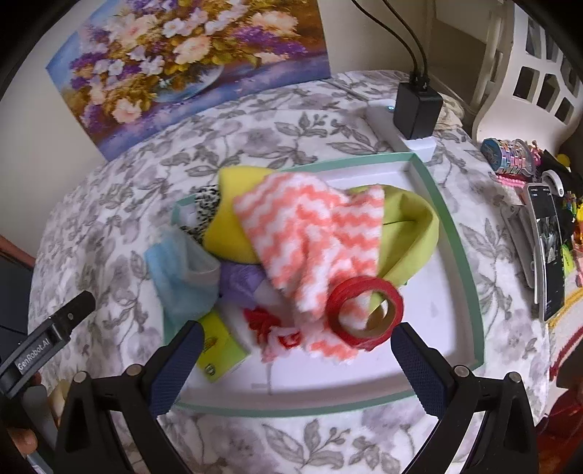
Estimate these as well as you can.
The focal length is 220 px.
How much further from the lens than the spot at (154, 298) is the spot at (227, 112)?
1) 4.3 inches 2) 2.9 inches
1
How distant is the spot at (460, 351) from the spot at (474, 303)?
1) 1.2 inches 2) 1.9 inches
2
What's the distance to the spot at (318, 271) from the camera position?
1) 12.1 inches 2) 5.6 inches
2
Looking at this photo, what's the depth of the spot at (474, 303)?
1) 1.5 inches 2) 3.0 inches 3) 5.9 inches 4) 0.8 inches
3
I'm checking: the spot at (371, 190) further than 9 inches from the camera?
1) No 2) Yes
1
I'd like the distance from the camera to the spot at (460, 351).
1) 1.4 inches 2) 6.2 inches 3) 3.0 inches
2
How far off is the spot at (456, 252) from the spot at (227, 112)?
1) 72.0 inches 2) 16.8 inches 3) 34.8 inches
2
